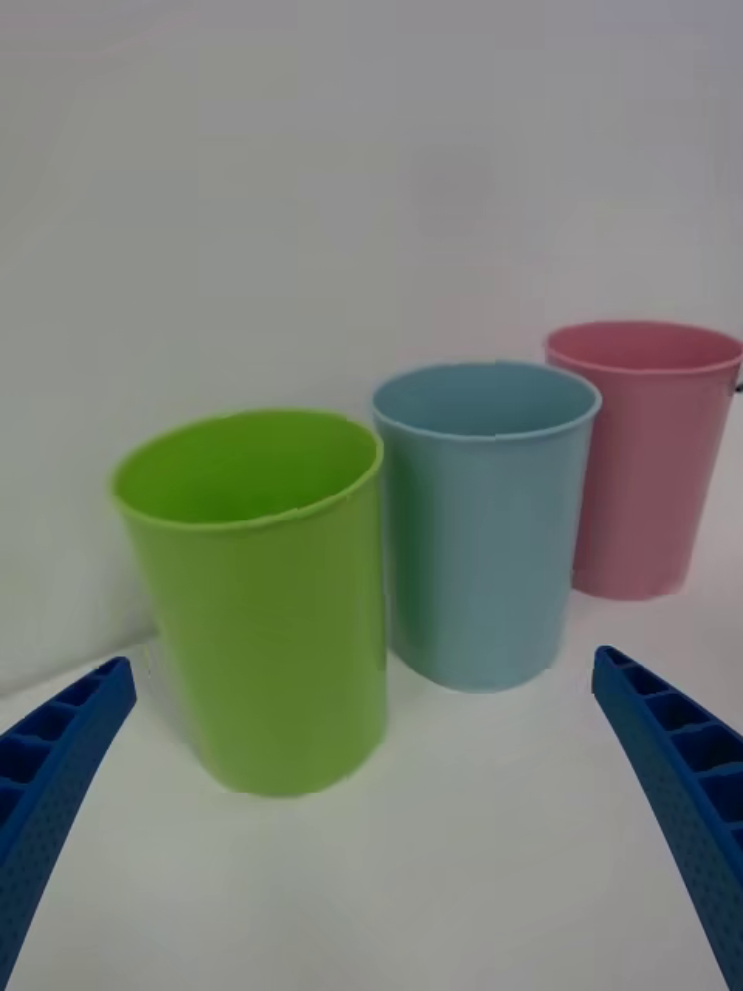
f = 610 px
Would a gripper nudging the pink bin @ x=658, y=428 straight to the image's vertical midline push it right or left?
Left.
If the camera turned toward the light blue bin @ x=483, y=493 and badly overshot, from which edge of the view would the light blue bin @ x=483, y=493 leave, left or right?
Left.
